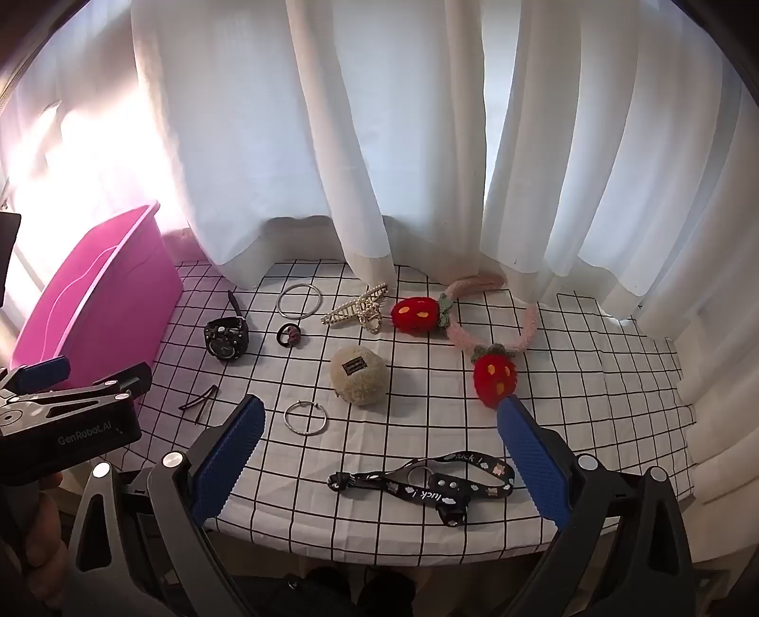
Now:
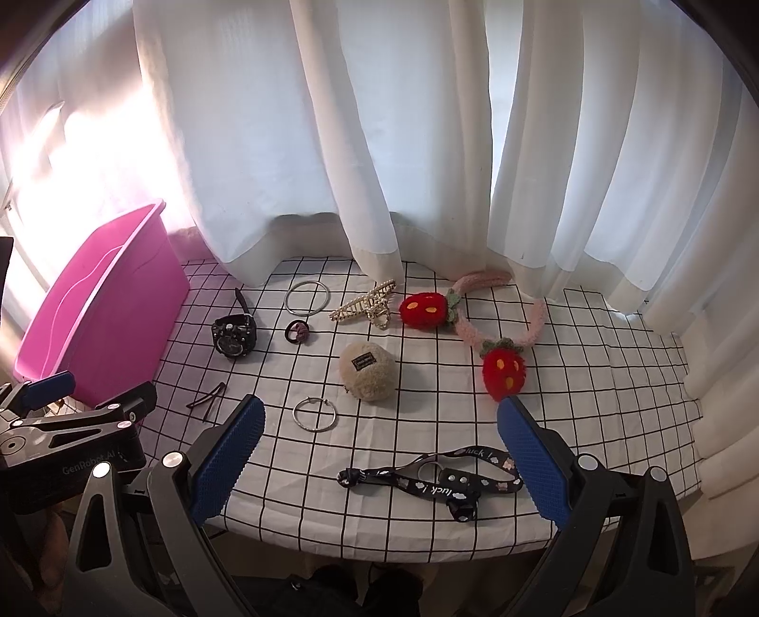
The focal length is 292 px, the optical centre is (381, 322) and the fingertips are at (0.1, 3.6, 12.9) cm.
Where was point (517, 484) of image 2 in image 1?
[507, 490]
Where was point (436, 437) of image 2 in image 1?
[426, 442]
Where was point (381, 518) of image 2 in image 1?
[371, 522]
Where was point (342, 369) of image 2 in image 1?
[333, 373]
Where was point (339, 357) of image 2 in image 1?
[330, 361]
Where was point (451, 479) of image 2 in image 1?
[441, 484]
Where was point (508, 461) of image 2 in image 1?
[498, 466]
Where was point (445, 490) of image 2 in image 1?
[435, 495]
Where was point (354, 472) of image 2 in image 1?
[344, 475]
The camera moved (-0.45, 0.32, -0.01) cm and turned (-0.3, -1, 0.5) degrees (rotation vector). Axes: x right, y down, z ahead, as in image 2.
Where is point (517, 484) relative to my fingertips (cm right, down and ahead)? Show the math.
Same point in image 1: (507, 490)
Lens distortion: too large to triangulate
Depth by eye ≈ 26.5 cm
Right of the camera ≈ 15.2 cm
Down from the camera ≈ 18.2 cm
Offset = (right, down, depth) - fingertips = (15.2, 18.2, 26.5) - (0.1, 3.6, 12.9) = (15.1, 14.6, 13.6) cm
Between the fingers? no
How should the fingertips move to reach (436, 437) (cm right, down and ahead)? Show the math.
Same point in image 1: (426, 442)
Lens distortion: small
With the camera's turn undone = (426, 442) rotated by (0.3, 1, -0.5) degrees = (432, 440)
Shift in x = 432 - 436 = -4 px, too small to triangulate
Depth by eye ≈ 31.5 cm
Right of the camera ≈ 6.4 cm
Down from the camera ≈ 13.3 cm
Offset = (right, down, depth) - fingertips = (6.4, 13.3, 31.5) - (0.1, 3.6, 12.9) = (6.3, 9.7, 18.6) cm
Between the fingers? no
